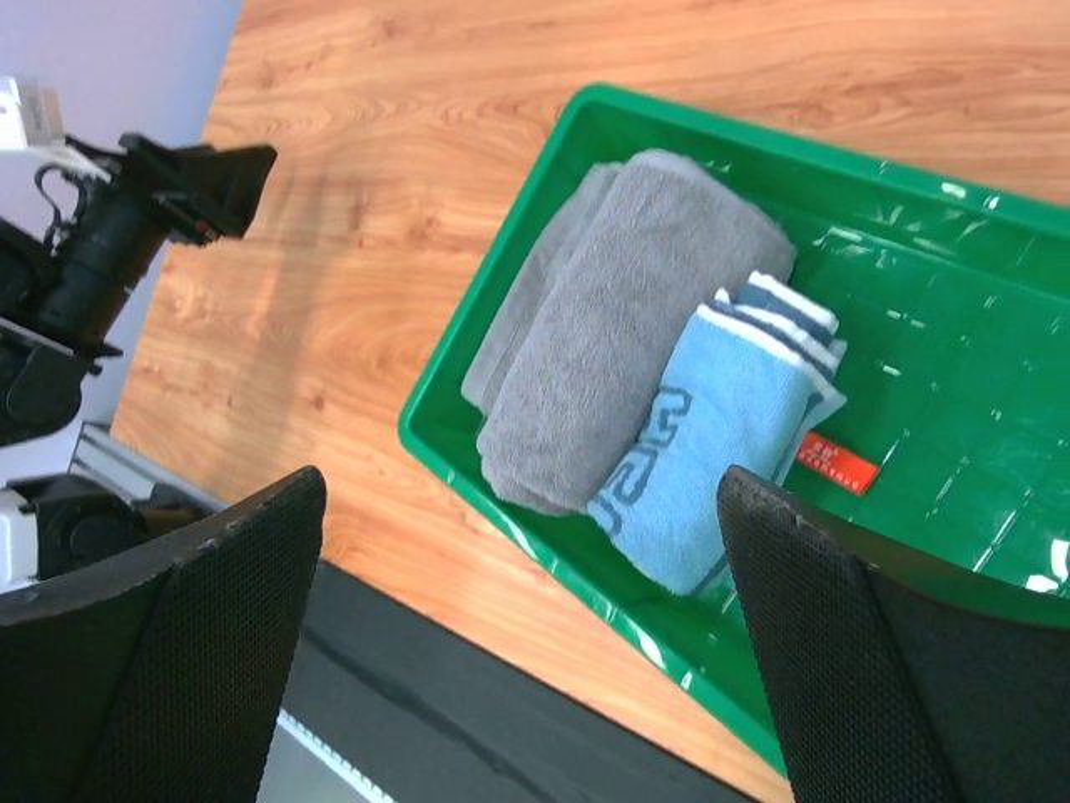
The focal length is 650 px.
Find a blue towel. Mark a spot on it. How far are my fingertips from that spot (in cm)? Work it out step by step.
Where the fingertips would meet: pixel (522, 487), depth ≈ 14.9 cm
Blue towel: pixel (738, 392), depth ≈ 28.0 cm
Ahead = object depth − fingertip depth = 28.0 − 14.9 = 13.1 cm
Right of the fingertips ≈ 9.2 cm
Down from the fingertips ≈ -2.3 cm
Straight-line distance = √(ahead² + right² + down²) = √(13.1² + 9.2² + (-2.3)²) = 16.2 cm
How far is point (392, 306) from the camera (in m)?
0.521
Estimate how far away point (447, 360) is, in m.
0.401
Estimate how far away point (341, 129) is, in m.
0.602
